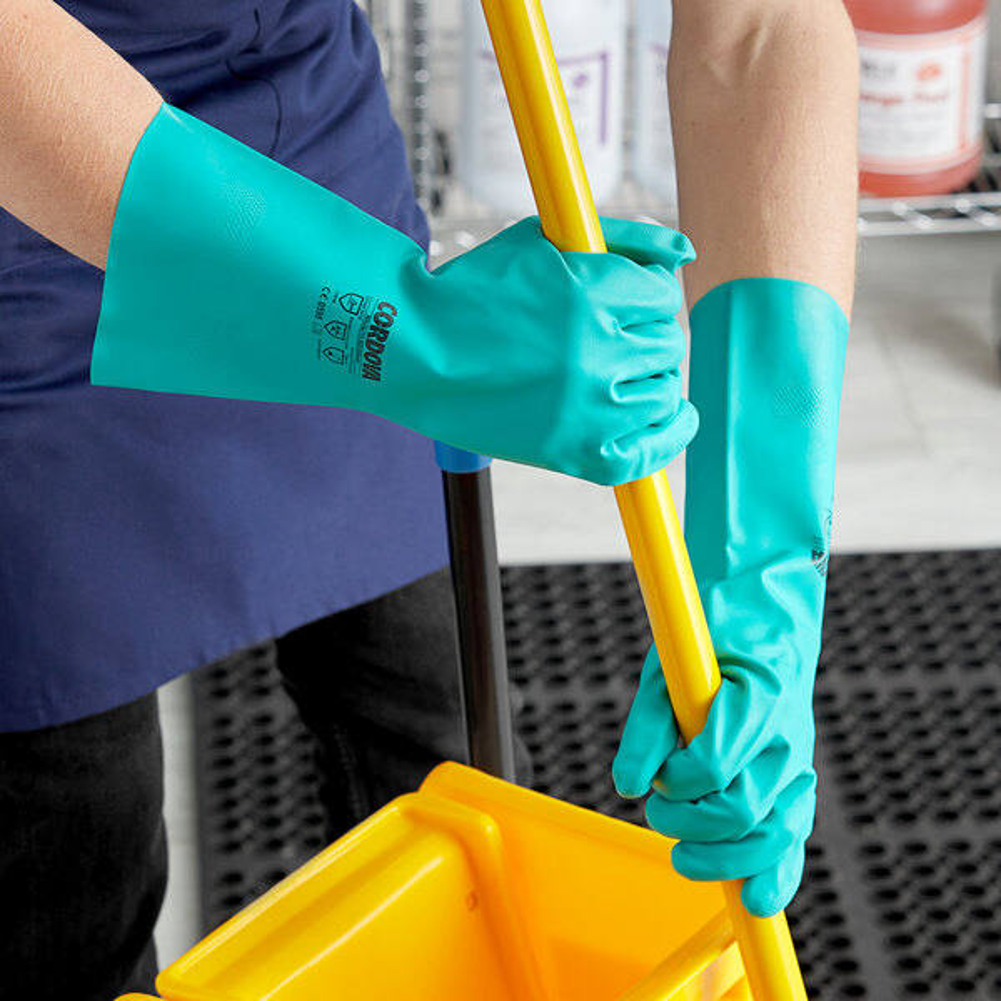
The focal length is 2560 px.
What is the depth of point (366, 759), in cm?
140.8
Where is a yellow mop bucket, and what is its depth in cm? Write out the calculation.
Location: (474, 913)
Edge pixels: (134, 998), (724, 903)
Apparent size = √((724 − 134)² + (998 − 903)²) = 598 px
Physical size ≈ 26.7 cm
Distance from the camera = focal length × physical size / apparent size = 2560 × 26.7 / 598 = 114.3 cm
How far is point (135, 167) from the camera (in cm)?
103.5
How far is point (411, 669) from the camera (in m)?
1.370
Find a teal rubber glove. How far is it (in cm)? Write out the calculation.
Location: (748, 589)
Edge pixels: (748, 910), (778, 279)
Apparent size = √((778 − 748)² + (910 − 279)²) = 632 px
Physical size ≈ 28.2 cm
Distance from the camera = focal length × physical size / apparent size = 2560 × 28.2 / 632 = 114.2 cm
